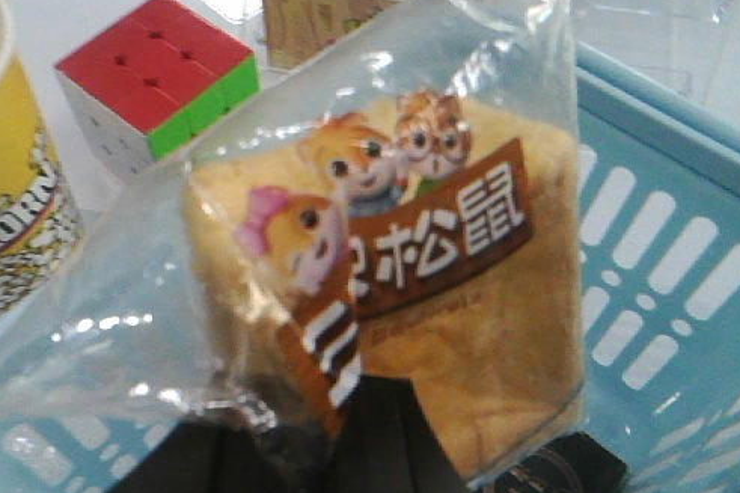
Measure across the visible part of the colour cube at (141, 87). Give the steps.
True size ≈ 11.0 cm
Edge pixels: (83, 129), (222, 31)
Apparent size = √((222 - 83)² + (129 - 31)²) = 170 px
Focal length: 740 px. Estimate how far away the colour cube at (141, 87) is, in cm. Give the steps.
Depth = focal length × true size / apparent size = 740 × 11.0 / 170 = 47.9 cm
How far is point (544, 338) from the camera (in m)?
0.141
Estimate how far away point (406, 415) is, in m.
0.102
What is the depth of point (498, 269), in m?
0.127
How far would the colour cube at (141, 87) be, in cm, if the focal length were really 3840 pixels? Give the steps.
Depth = focal length × true size / apparent size = 3840 × 11.0 / 170 = 248.5 cm
